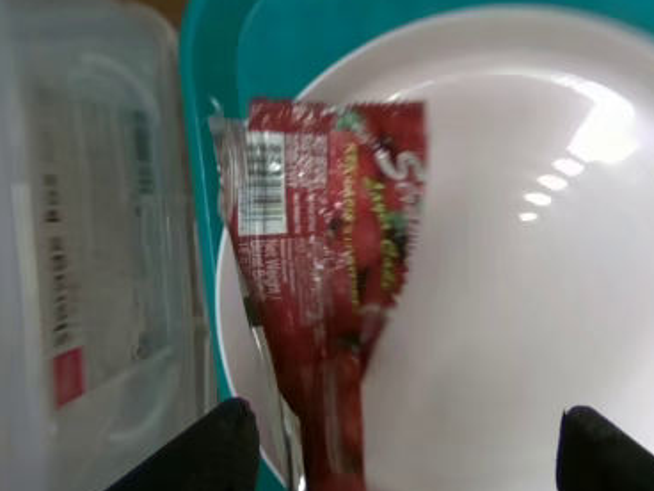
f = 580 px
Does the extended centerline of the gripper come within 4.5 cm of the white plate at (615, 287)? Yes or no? No.
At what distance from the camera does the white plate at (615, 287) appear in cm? About 19.2 cm.
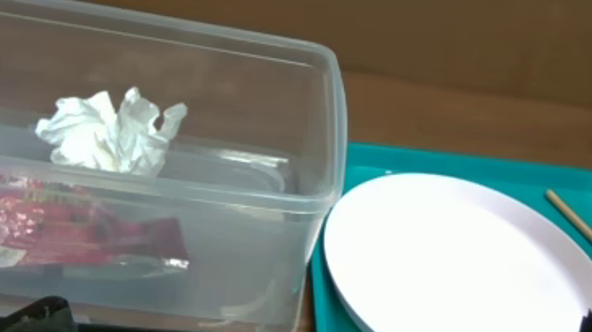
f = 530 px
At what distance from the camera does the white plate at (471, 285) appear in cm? About 33.9 cm.
